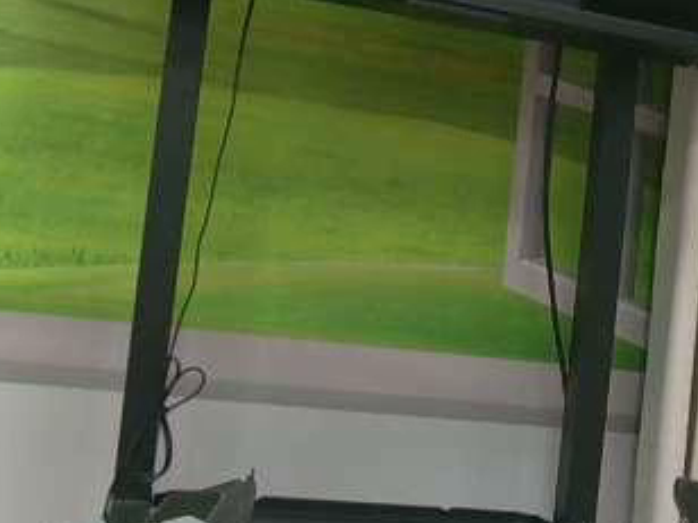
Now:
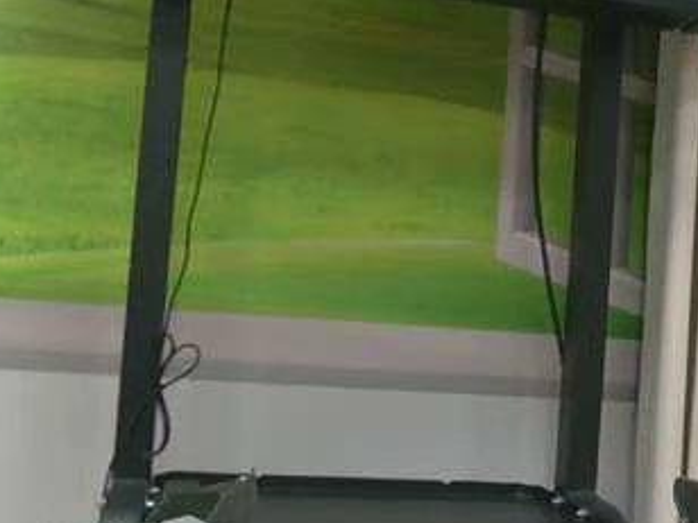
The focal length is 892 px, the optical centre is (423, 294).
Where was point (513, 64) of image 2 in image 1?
[527, 92]
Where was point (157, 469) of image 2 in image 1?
[158, 490]
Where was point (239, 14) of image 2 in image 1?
[255, 35]
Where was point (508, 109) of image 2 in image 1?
[520, 136]
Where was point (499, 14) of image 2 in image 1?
[515, 44]
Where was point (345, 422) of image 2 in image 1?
[346, 445]
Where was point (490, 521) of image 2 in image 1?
out of view
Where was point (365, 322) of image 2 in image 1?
[370, 345]
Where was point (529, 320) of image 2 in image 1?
[533, 349]
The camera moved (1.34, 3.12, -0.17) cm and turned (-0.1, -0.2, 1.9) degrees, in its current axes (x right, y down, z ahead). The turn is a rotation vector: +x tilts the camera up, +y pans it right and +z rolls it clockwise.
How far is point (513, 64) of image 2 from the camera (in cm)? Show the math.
In image 1: (527, 92)
Lens distortion: small
Corrected for the turn = (527, 92) rotated by (0.1, 0.2, -1.9) degrees = (523, 87)
Shift in y = 87 - 64 = 23 px
Pixels from centre = 87 - 294 = -207 px
Depth = (focal length × move down - pixels from centre × move ahead) / shift = (892 × 3.12 - (-207) × (-0.17)) / 23 = (2783.04 - 35.19) / 23 = 2747.85 / 23 = 119.5 cm
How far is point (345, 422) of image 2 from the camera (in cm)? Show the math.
In image 1: (346, 445)
Lens distortion: small
Corrected for the turn = (346, 445) rotated by (0.1, 0.2, -1.9) degrees = (354, 446)
Shift in y = 446 - 422 = 24 px
Pixels from centre = 446 - 294 = 152 px
Depth = (focal length × move down - pixels from centre × move ahead) / shift = (892 × 3.12 - 152 × (-0.17)) / 24 = (2783.04 - (-25.84)) / 24 = 2808.88 / 24 = 117.0 cm
